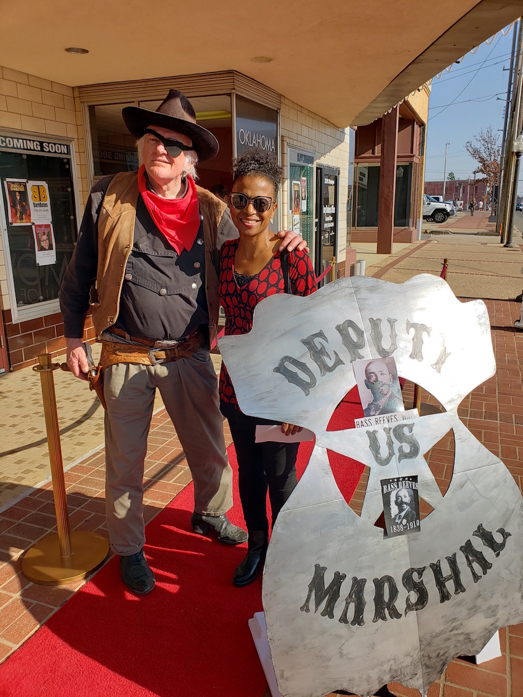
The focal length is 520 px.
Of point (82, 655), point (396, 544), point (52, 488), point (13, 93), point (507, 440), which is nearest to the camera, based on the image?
point (396, 544)

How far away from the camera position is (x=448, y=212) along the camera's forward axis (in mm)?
37875

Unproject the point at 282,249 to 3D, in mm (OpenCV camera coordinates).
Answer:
(82, -392, 2055)

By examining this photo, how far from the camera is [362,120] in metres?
10.2

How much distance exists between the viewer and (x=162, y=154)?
221 cm

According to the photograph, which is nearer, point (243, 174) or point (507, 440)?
point (243, 174)

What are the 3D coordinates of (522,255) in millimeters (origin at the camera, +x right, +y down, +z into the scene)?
(8603, -3074, 17219)

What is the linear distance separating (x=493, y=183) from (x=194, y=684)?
5853cm

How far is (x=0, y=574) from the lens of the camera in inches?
102

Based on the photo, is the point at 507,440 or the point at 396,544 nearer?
the point at 396,544

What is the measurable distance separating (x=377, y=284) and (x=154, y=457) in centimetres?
257

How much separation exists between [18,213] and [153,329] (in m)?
4.22

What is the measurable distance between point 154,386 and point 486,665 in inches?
70.7

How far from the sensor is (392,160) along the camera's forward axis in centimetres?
1652

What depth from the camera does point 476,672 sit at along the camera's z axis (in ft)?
6.69

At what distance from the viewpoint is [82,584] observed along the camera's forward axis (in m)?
2.52

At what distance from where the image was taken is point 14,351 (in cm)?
570

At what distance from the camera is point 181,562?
266cm

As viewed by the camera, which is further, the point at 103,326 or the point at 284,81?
the point at 284,81

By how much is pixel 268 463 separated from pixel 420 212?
1012 inches

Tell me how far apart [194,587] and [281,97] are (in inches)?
249

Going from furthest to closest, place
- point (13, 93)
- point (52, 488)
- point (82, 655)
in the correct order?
point (13, 93)
point (52, 488)
point (82, 655)

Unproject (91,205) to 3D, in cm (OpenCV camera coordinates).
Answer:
(-73, -62, 226)
